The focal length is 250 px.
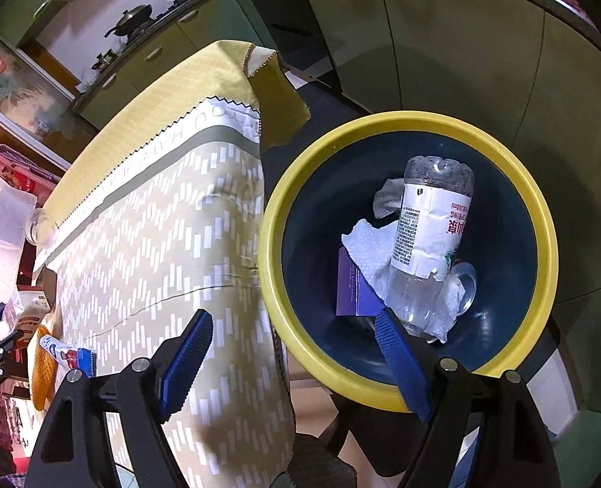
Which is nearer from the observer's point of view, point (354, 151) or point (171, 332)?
point (171, 332)

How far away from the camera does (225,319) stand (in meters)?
0.142

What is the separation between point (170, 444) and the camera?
110 mm

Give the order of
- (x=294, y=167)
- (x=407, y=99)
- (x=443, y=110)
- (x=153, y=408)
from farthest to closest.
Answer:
1. (x=407, y=99)
2. (x=443, y=110)
3. (x=294, y=167)
4. (x=153, y=408)

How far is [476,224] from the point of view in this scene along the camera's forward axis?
0.680 ft

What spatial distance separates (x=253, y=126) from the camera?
23.5 cm

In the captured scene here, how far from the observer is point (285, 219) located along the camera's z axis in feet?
0.658

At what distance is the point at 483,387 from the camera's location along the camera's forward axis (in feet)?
0.208

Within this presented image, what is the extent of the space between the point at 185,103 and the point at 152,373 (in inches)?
11.03

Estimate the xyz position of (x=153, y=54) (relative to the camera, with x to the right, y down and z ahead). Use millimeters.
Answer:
(-894, -1187, 1037)

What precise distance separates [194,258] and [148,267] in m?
0.049

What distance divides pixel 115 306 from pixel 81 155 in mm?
390

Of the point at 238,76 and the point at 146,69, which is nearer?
the point at 238,76

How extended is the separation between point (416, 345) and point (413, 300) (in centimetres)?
11.1

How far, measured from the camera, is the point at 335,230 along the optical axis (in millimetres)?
252

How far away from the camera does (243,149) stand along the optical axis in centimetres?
20.9

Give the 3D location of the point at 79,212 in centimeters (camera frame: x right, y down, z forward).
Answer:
(-34.2, -5.2, 27.9)

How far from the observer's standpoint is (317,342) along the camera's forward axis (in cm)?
17.6

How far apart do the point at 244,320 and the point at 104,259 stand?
16.7 cm

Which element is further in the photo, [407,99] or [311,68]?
[311,68]

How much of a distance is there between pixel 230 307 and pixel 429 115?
221 millimetres

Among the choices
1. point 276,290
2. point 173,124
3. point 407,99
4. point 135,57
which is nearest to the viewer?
point 276,290

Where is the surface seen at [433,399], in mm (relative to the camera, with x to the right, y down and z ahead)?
(44, 50, 63)
